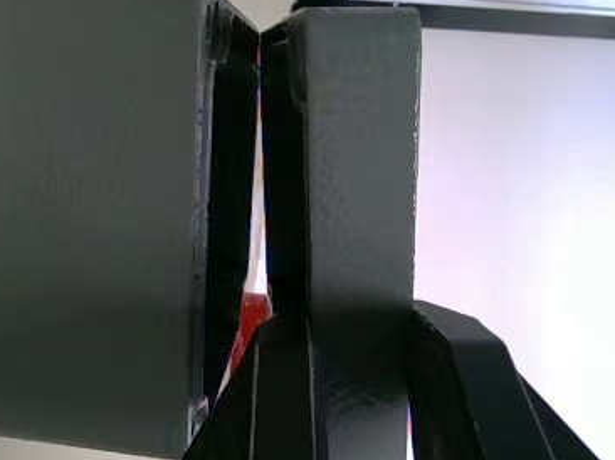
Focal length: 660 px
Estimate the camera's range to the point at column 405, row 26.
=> 9.0 cm.
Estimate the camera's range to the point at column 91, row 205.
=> 9.2 cm.
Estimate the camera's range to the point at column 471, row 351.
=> 7.9 cm.
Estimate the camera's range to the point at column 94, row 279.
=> 9.4 cm.
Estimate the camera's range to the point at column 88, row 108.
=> 9.0 cm.
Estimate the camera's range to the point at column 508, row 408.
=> 6.9 cm.
